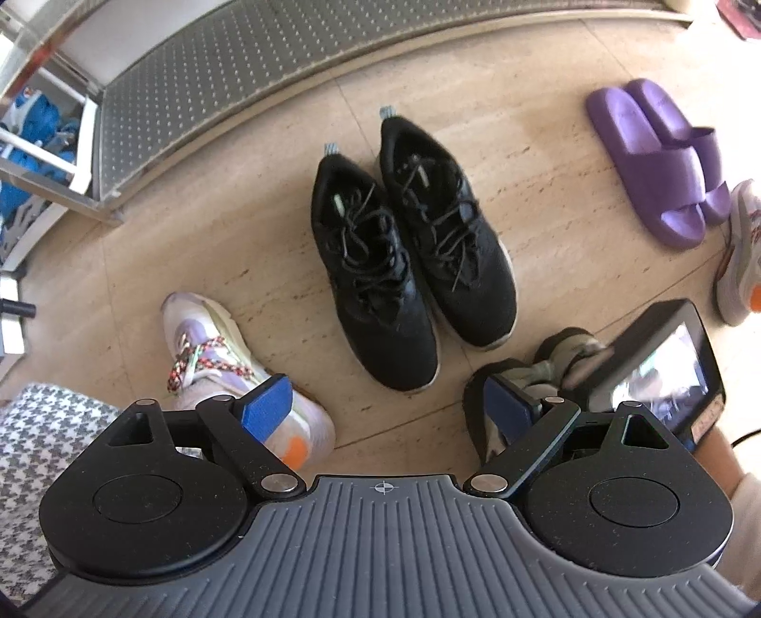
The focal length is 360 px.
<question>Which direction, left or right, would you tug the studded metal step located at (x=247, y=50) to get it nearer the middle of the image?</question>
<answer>right</answer>
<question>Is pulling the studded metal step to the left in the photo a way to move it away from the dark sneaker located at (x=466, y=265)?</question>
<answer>yes</answer>
